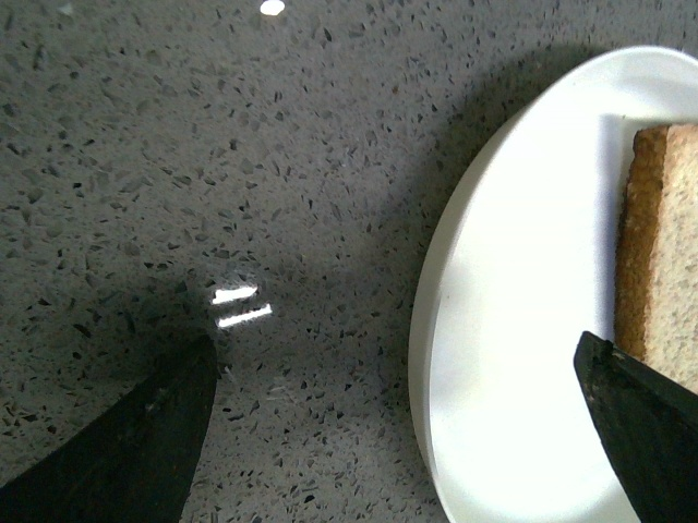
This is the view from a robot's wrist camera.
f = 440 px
> relative position of the bread wrt fingertips in gripper coords
Answer in cm. No need to be exact.
10 right, 0 up, 6 forward
